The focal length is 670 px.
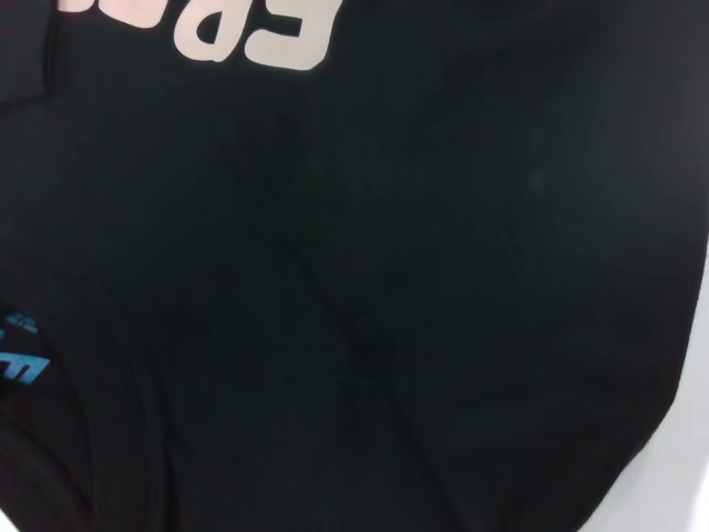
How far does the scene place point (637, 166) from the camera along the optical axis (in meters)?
0.211

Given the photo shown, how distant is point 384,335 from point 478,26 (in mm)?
114

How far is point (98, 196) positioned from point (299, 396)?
120mm

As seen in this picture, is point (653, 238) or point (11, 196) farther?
point (11, 196)

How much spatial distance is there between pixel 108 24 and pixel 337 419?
0.646 ft

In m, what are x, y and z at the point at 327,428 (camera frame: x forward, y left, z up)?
(0.223, 0.011, -0.053)

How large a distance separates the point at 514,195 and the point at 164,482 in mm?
155

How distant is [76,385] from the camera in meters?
0.255

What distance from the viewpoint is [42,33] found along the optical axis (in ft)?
0.986

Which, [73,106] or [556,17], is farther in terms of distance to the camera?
[73,106]

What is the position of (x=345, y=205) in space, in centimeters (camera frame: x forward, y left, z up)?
(23.9, 0.6, 2.2)

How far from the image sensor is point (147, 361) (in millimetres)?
249

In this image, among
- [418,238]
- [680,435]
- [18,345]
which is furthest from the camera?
[18,345]

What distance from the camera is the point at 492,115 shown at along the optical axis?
9.05 inches

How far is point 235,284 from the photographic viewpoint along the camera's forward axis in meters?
0.245

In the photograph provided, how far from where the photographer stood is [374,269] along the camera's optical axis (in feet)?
0.756

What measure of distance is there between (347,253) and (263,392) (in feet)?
0.186

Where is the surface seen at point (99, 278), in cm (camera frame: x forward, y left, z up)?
(26.3, 10.2, -0.4)

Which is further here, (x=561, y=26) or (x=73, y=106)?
(x=73, y=106)

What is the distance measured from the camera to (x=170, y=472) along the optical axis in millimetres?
238

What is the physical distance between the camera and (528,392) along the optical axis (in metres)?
0.208

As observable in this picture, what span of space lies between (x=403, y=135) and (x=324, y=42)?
0.171 feet

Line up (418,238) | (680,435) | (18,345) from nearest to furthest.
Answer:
(680,435) < (418,238) < (18,345)
